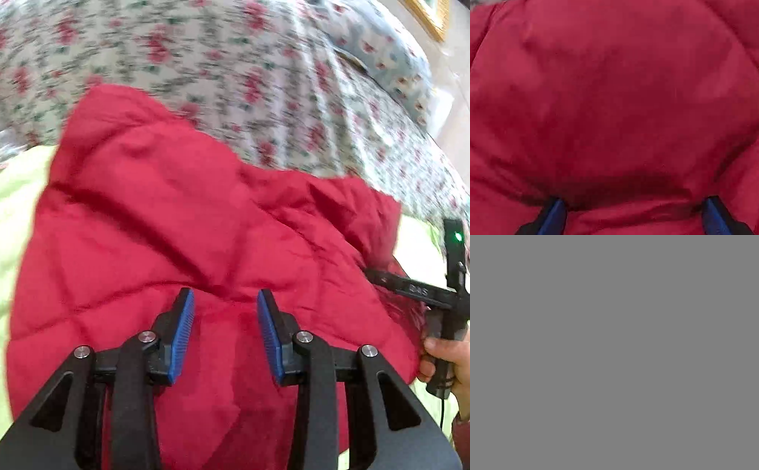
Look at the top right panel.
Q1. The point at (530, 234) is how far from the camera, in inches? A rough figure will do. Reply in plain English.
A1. In camera coordinates, the point at (530, 234) has a depth of 3 in.

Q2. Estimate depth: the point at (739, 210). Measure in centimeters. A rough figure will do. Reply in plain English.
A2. The point at (739, 210) appears at a camera distance of 9 cm.

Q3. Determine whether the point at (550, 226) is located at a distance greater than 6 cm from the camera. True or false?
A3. True.

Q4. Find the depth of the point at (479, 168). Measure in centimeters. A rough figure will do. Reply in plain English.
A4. Relative to the camera, the point at (479, 168) sits at a depth of 11 cm.

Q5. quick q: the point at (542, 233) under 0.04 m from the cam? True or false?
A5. False.

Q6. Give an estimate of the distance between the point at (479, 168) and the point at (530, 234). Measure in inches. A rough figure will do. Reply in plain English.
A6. Between the point at (479, 168) and the point at (530, 234), the distance is 2 in.

